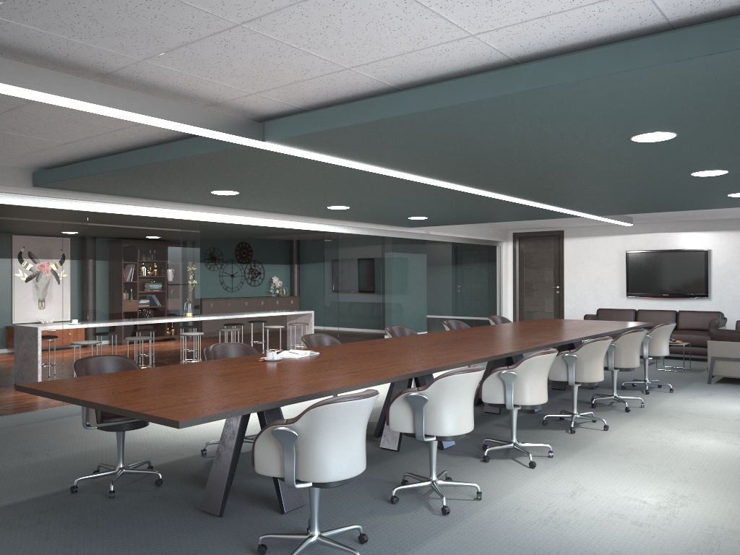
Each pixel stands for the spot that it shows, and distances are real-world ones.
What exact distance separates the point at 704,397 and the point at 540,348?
274 cm

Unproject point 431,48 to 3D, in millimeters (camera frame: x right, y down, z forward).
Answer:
(253, -947, 2655)

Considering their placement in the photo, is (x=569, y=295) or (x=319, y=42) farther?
(x=569, y=295)

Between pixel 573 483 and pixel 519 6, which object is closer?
pixel 519 6

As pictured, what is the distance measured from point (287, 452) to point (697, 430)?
398cm

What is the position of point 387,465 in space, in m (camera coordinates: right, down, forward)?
(0.12, 1.25, 4.27)

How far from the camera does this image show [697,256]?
10541 millimetres

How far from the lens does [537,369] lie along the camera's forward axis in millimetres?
4219

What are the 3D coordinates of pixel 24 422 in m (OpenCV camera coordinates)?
(-2.97, 1.25, 5.51)

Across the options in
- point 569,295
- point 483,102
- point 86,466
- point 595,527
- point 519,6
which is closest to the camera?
point 519,6

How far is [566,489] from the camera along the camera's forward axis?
3.76 metres

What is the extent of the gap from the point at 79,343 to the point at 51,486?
2.31 meters

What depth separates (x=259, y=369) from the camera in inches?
149

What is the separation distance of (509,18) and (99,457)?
12.7 ft

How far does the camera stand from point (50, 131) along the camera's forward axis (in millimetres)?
4131

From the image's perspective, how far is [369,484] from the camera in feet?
12.7

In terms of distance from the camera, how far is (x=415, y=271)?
10.3m

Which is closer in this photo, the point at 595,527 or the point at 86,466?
the point at 595,527

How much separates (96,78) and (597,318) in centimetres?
937

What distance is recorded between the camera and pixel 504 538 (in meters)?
3.05

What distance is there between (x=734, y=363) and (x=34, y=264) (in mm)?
7442

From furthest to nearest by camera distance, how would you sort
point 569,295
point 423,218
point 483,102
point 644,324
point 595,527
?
point 569,295, point 423,218, point 644,324, point 595,527, point 483,102

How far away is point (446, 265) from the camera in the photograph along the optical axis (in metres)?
11.1
